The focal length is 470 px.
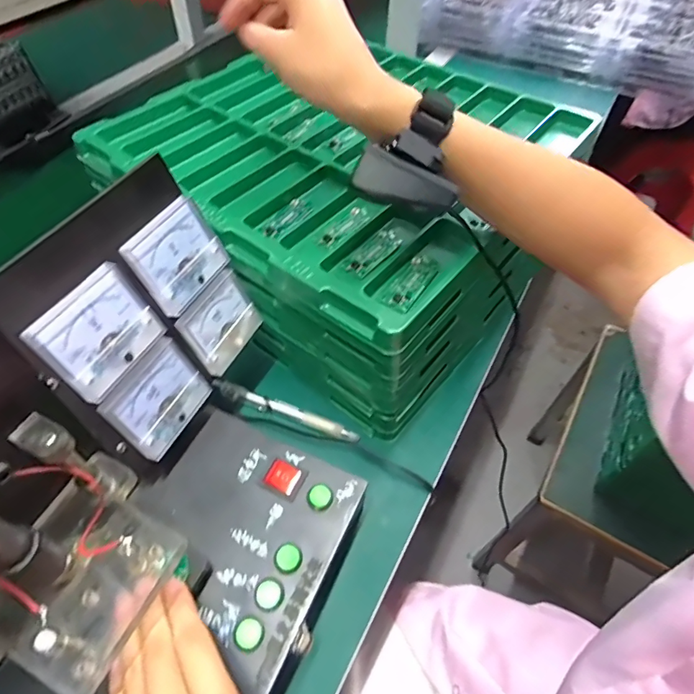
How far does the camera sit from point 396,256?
37.8 centimetres

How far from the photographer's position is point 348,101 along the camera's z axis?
312mm

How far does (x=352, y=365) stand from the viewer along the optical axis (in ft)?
1.23

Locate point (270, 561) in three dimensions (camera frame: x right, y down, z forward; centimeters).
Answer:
(-5.1, 14.2, 30.9)

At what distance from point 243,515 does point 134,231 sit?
0.20 m

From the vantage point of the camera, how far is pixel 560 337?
1441 mm

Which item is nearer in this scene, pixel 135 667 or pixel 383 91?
pixel 135 667

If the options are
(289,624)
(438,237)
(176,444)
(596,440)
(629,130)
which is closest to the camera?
(289,624)

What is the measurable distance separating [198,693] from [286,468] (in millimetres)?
146

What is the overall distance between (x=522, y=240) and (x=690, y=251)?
0.10m

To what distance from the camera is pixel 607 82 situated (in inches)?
32.21

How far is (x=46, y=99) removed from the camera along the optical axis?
2.313 ft

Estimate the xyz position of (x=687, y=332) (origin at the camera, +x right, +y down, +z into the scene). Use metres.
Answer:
(0.193, -0.008, 0.271)

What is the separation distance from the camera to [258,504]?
331 mm

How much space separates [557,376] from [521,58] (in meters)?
0.84

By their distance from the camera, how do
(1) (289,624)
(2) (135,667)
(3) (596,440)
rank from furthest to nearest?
1. (3) (596,440)
2. (1) (289,624)
3. (2) (135,667)

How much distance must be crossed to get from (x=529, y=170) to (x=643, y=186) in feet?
4.84

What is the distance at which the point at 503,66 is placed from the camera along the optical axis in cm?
87.5

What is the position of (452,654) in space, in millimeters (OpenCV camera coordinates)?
(98, 285, 437)

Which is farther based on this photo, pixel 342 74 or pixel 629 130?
pixel 629 130

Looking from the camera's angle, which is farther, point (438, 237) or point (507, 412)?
point (507, 412)

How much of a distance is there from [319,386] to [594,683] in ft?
0.91

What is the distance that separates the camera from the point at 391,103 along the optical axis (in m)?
0.31
